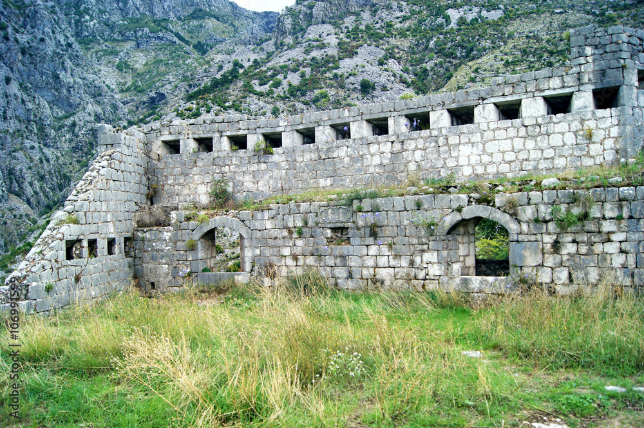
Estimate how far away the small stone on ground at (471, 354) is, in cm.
598.8
